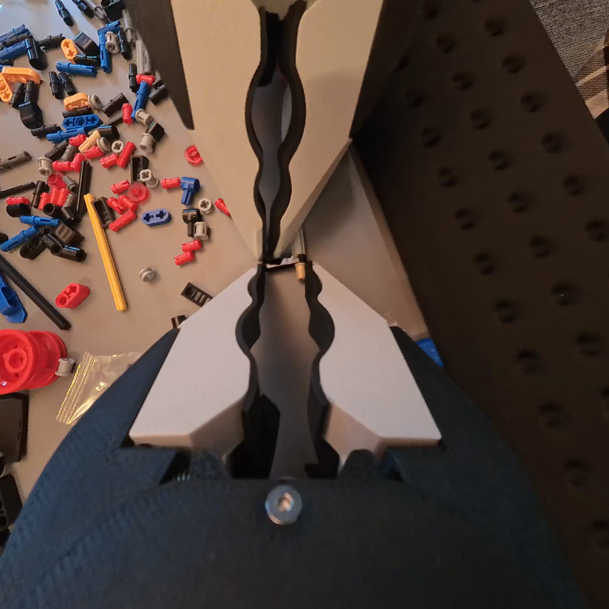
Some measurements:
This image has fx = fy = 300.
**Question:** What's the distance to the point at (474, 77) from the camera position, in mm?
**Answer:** about 143 millimeters

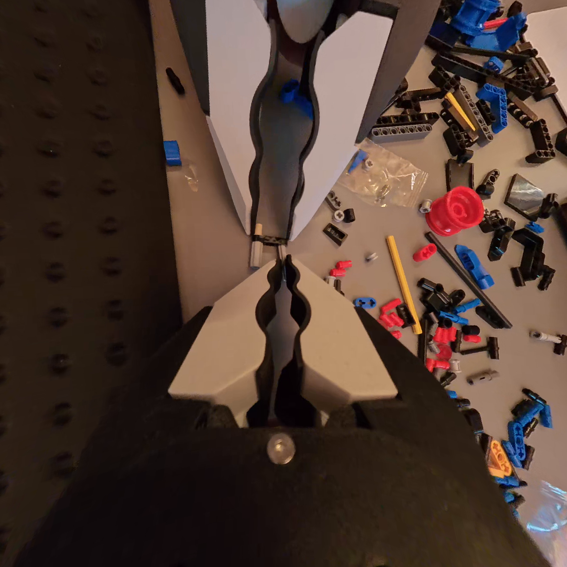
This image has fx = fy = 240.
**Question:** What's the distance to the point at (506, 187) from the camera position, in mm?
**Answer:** about 206 millimeters

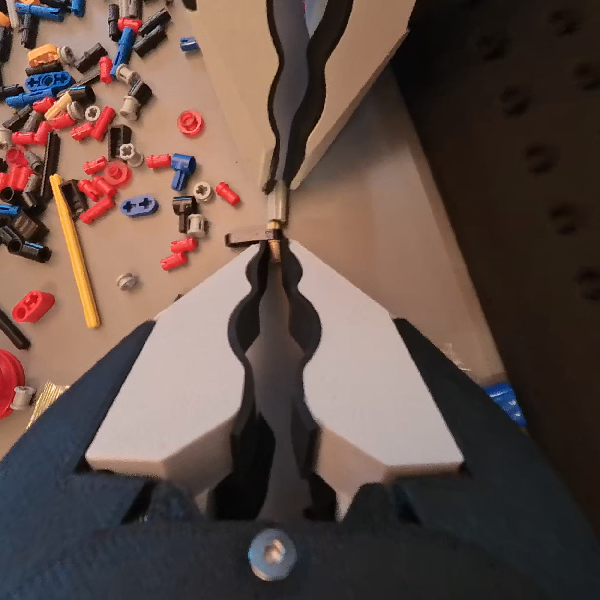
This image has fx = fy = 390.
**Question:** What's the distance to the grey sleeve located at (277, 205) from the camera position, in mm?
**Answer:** about 148 millimeters

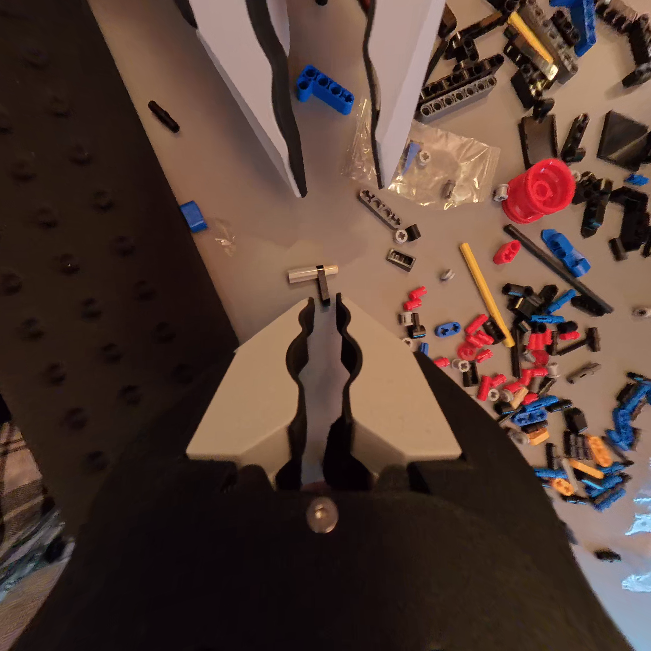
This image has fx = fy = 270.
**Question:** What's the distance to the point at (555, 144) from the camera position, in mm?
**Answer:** about 177 millimeters

